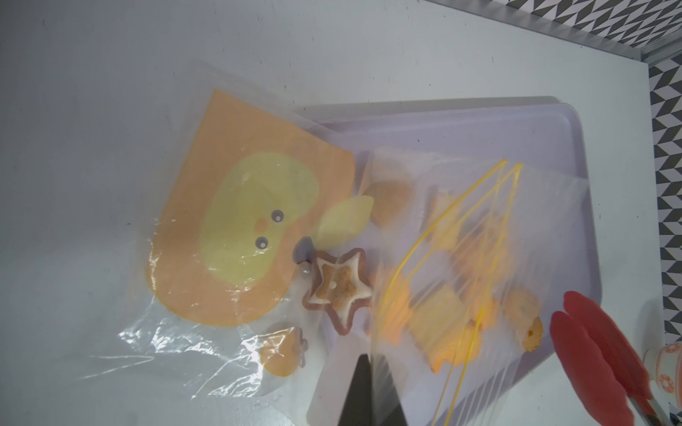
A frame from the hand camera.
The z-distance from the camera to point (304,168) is 17 centimetres.
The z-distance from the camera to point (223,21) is 16 centimetres.
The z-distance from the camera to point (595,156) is 36 centimetres.
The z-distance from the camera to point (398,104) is 22 centimetres.
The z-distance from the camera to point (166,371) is 14 centimetres.
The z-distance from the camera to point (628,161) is 40 centimetres.
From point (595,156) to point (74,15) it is 56 centimetres.
